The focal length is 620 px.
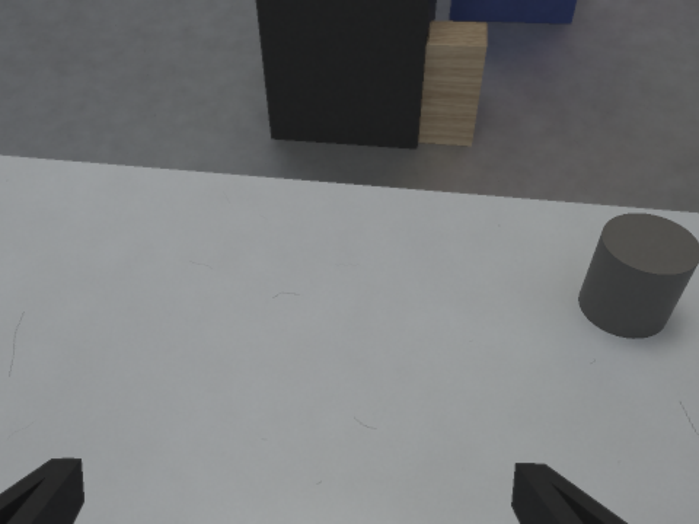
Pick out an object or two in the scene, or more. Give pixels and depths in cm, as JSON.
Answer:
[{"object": "cylinder", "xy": [638, 274], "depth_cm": 19.2}]

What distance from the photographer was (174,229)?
0.826 ft

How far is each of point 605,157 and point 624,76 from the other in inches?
14.87

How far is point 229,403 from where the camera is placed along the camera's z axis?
192 millimetres

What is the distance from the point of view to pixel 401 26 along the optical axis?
1.22 meters

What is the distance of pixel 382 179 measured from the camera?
4.362 ft

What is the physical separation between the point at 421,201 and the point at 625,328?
0.09 meters

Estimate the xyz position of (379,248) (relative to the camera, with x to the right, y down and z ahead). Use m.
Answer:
(0.011, -0.005, 0.242)

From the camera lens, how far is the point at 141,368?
7.93 inches

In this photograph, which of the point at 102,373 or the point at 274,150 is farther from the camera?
the point at 274,150

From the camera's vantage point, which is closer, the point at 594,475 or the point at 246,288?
the point at 594,475

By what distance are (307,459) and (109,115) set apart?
1543mm

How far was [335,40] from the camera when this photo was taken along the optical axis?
1.25 metres

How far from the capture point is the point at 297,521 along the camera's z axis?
0.17 meters

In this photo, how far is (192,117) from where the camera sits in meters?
1.52

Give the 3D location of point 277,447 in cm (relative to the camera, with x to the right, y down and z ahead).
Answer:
(-2.1, 5.4, 18.2)

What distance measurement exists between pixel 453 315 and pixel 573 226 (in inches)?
2.70

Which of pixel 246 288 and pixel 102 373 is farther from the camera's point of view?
pixel 246 288
